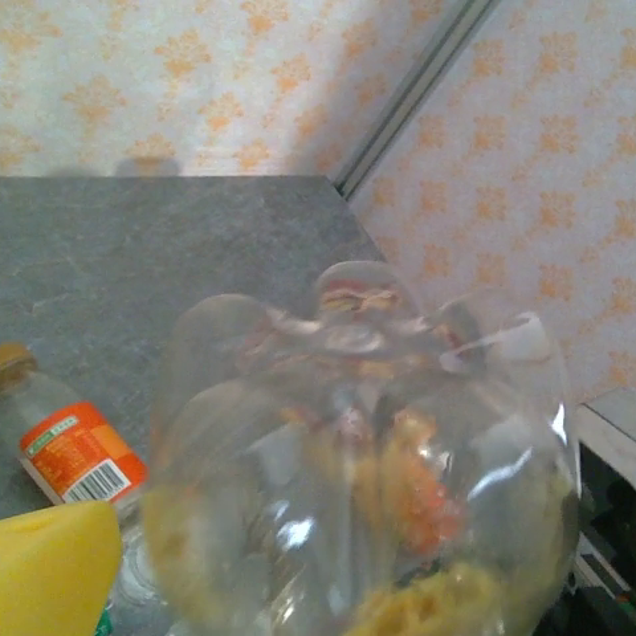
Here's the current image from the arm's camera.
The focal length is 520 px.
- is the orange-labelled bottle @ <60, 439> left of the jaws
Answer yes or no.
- Yes.
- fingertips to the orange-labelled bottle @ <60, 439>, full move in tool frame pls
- Left 20.9 cm, down 15.1 cm, forward 20.4 cm.
